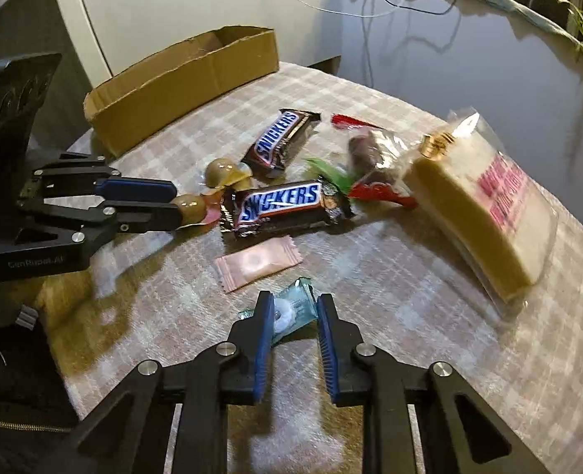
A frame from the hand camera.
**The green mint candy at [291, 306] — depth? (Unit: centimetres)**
Roughly 12.2cm from the viewpoint.

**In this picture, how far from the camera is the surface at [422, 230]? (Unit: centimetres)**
Around 15.1cm.

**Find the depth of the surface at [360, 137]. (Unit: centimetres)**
Its depth is about 15.9cm.

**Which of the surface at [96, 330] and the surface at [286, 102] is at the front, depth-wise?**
That's the surface at [96, 330].

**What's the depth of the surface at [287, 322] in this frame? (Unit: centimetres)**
Depth: 11.9cm.

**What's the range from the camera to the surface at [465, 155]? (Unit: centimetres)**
Its depth is about 11.4cm.

